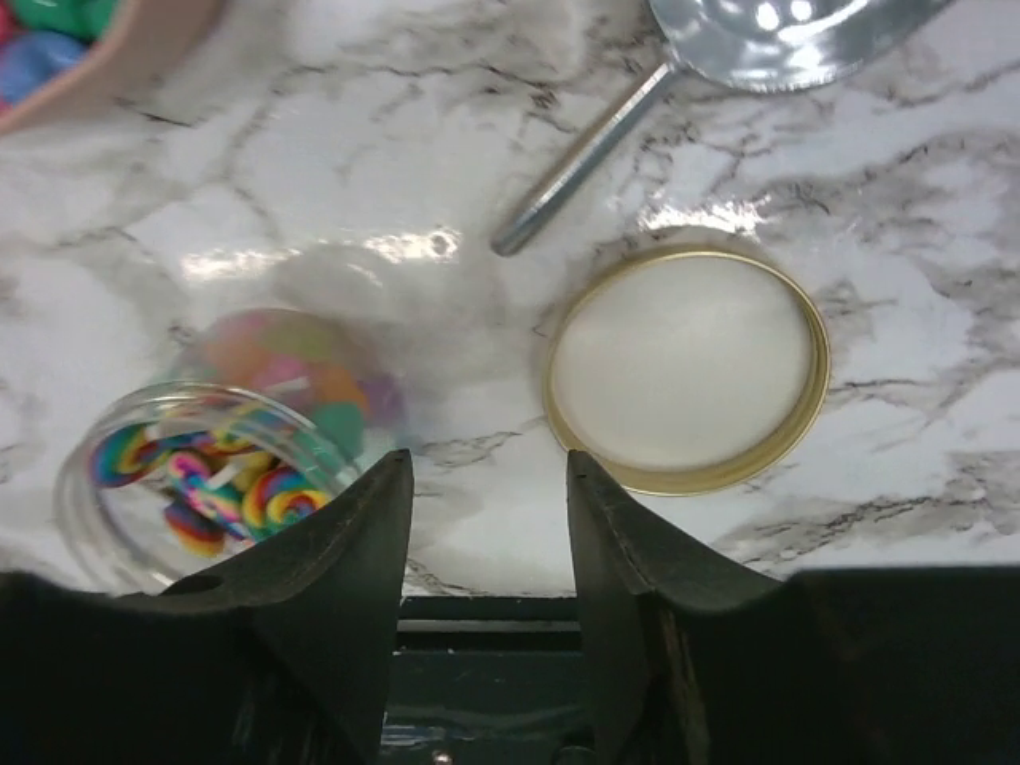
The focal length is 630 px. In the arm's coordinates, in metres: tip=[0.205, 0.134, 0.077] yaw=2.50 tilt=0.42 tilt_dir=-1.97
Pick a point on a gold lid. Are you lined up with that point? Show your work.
Gold lid: pixel (773, 447)
Going straight down, the gripper lands at: (514, 362)
Gap right in the image ≈ 0.085 m
Gap up in the image ≈ -0.027 m
Image right, in the arm's axes = (cos(yaw), sin(yaw)) = (cos(2.50), sin(2.50)) = (-0.801, 0.598)
Image up, in the arm's axes = (-sin(yaw), cos(yaw)) = (-0.598, -0.801)
Move = gap right × image right + gap up × image up = 0.085 × (-0.801, 0.598) + (-0.027) × (-0.598, -0.801) = (-0.052, 0.072) m
Goal = tip + move = (0.205, 0.134) + (-0.052, 0.072) = (0.153, 0.206) m
Length of the move = √((-0.052)² + 0.072²) = 0.089 m
Lined up (within 0.02 m)? 0.089 ≥ 0.02, so no
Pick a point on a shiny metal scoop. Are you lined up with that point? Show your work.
Shiny metal scoop: pixel (773, 47)
Going straight down, the gripper lands at: (514, 362)
Gap right in the image ≈ 0.065 m
Gap up in the image ≈ 0.090 m
Image right, in the arm's axes = (cos(yaw), sin(yaw)) = (cos(2.50), sin(2.50)) = (-0.801, 0.598)
Image up, in the arm's axes = (-sin(yaw), cos(yaw)) = (-0.598, -0.801)
Move = gap right × image right + gap up × image up = 0.065 × (-0.801, 0.598) + 0.090 × (-0.598, -0.801) = (-0.106, -0.033) m
Goal = tip + move = (0.205, 0.134) + (-0.106, -0.033) = (0.099, 0.101) m
Length of the move = √((-0.106)² + (-0.033)²) = 0.111 m
Lined up (within 0.02 m)? 0.111 ≥ 0.02, so no
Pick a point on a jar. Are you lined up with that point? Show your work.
Jar: pixel (278, 381)
Going straight down, the gripper lands at: (514, 362)
Gap right in the image ≈ -0.060 m
Gap up in the image ≈ 0.010 m (measured parallel to the ground, though from here the point appears below the landing spot)
Image right, in the arm's axes = (cos(yaw), sin(yaw)) = (cos(2.50), sin(2.50)) = (-0.801, 0.598)
Image up, in the arm's axes = (-sin(yaw), cos(yaw)) = (-0.598, -0.801)
Move = gap right × image right + gap up × image up = -0.060 × (-0.801, 0.598) + 0.010 × (-0.598, -0.801) = (0.042, -0.044) m
Goal = tip + move = (0.205, 0.134) + (0.042, -0.044) = (0.247, 0.090) m
Length of the move = √(0.042² + (-0.044)²) = 0.061 m
Lined up (within 0.02 m)? 0.061 ≥ 0.02, so no
